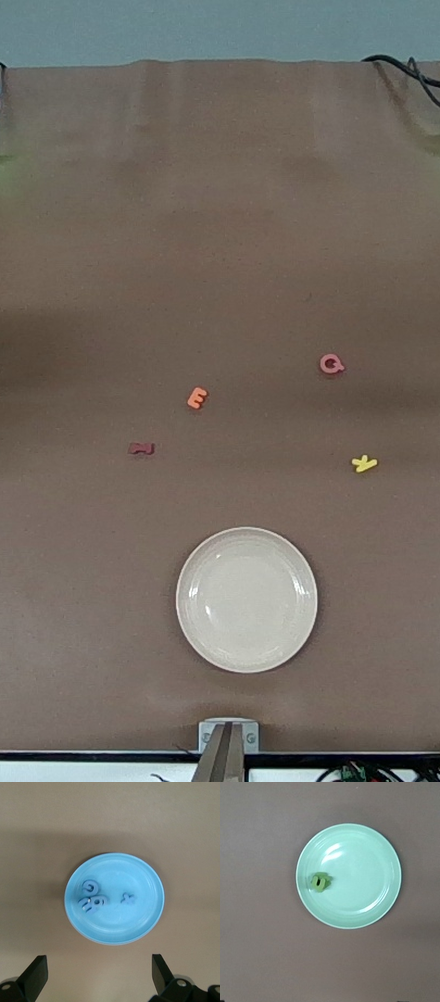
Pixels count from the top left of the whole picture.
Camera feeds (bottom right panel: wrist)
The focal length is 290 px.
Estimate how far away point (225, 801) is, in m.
0.575
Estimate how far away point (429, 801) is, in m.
0.527
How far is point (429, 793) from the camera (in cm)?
52.5
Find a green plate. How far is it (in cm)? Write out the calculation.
Pixel: (368, 860)
Opposite edges: (296, 876), (401, 876)
Span in pixels = 401 - 296 = 105 px
Physical span ≈ 20.0 cm
Depth = focal length * physical span / span in pixels = 290 * 20.0 / 105 = 55.2 cm
